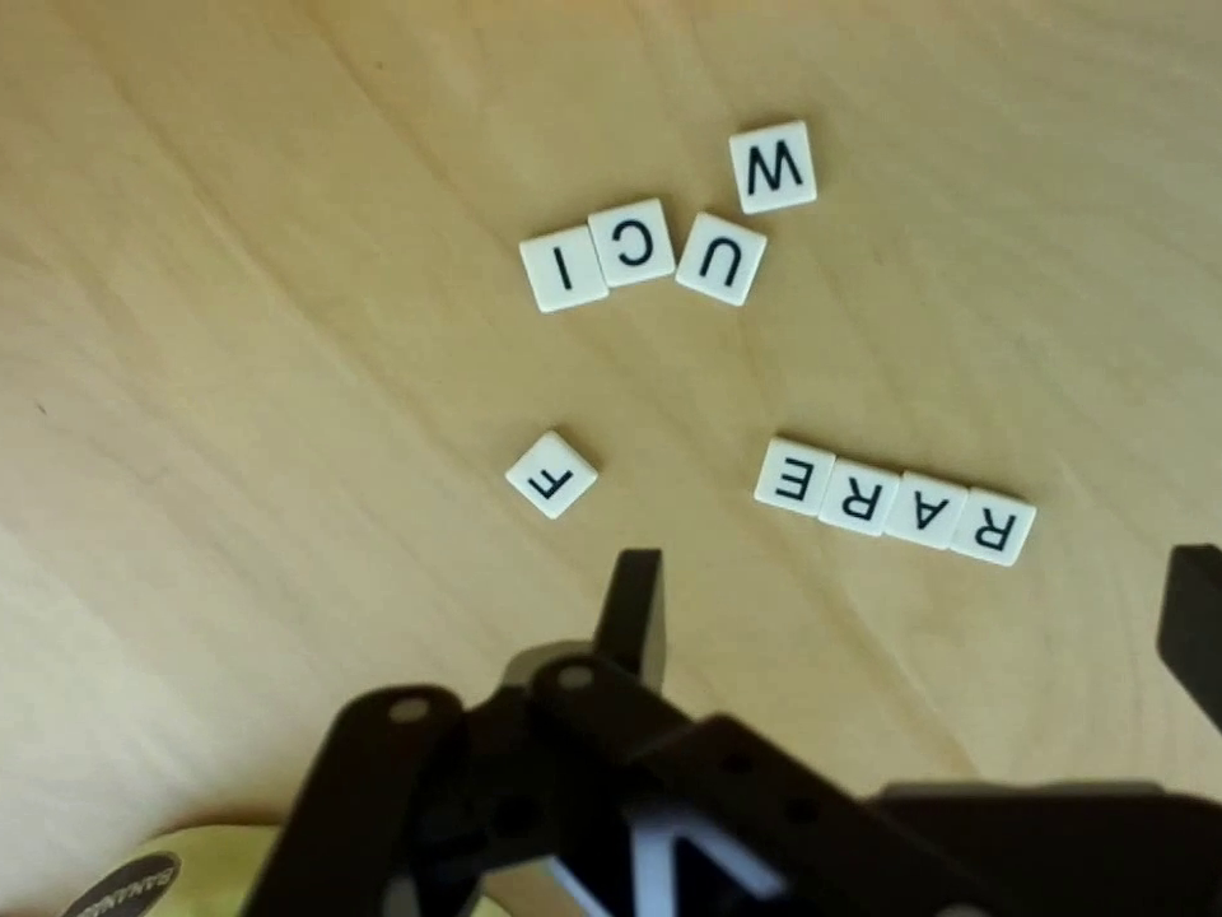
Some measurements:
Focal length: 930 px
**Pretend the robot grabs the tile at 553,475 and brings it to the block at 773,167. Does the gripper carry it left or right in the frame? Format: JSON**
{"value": "right"}

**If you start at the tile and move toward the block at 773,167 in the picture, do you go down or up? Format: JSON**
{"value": "up"}

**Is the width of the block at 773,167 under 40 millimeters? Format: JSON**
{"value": true}

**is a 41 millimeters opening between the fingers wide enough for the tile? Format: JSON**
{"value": true}

